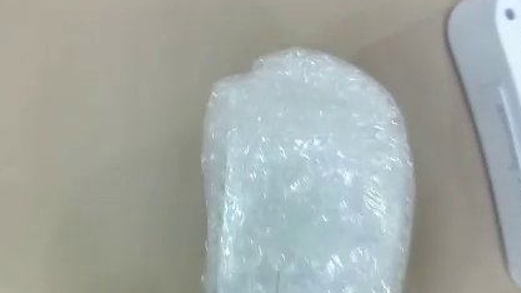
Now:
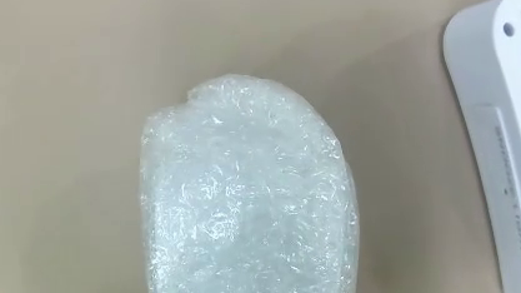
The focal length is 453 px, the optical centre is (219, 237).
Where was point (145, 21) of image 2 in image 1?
[166, 4]
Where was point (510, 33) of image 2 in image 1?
[511, 17]
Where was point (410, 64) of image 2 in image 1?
[417, 49]
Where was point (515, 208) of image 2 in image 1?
[518, 183]
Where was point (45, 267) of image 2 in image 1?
[60, 242]
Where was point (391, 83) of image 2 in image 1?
[400, 66]
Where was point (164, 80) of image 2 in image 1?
[183, 60]
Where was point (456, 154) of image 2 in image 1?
[461, 135]
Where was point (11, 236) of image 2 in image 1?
[27, 211]
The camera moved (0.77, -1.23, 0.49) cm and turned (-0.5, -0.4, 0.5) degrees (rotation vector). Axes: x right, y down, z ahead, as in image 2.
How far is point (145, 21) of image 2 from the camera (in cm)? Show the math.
In image 1: (166, 4)
Lens distortion: too large to triangulate
Depth: about 16.5 cm
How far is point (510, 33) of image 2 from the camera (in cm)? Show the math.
In image 1: (511, 17)
Lens distortion: too large to triangulate
Depth: about 11.0 cm
